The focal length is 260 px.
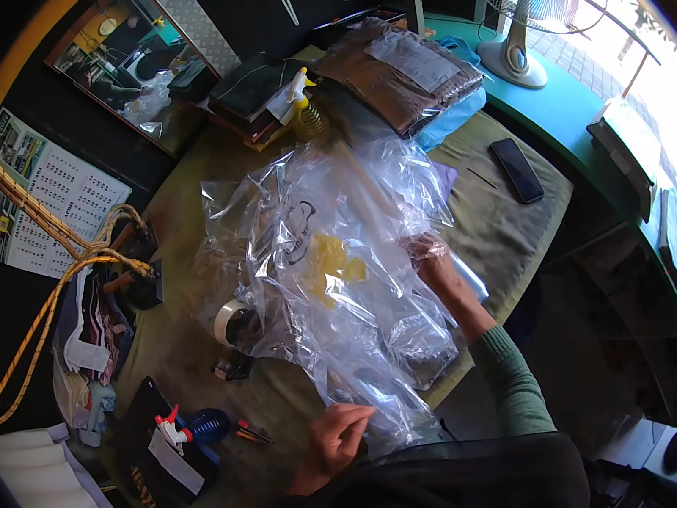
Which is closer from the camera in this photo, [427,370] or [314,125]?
[427,370]

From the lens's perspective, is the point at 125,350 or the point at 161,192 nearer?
the point at 125,350

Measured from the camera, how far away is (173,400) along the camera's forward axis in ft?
1.644

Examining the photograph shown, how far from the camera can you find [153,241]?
0.649 meters

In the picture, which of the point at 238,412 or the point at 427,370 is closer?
the point at 427,370

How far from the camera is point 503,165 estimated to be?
0.492 meters

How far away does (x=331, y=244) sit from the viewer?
0.424 m

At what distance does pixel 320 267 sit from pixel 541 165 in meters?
0.589

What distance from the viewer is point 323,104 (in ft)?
1.877

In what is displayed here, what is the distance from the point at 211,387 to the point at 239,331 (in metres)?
0.222

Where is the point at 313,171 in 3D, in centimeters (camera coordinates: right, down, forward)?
(-5.2, -17.5, 53.0)

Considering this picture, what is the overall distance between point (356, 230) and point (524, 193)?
0.401 meters

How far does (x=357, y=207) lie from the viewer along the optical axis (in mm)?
505

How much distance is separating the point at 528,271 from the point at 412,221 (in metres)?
0.291

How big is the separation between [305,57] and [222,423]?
1073 millimetres

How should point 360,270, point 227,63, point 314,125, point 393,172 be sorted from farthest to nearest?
point 227,63 → point 314,125 → point 393,172 → point 360,270

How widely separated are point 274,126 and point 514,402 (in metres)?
0.717

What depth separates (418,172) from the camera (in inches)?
20.17

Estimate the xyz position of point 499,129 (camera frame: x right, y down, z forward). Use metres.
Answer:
(0.395, -0.317, 0.503)

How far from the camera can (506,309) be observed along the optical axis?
439 millimetres

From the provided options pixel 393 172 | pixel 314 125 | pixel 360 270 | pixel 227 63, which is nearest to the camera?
pixel 360 270

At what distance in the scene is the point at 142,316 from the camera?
1.937 ft

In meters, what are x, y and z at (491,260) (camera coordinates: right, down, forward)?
(0.311, 0.010, 0.464)
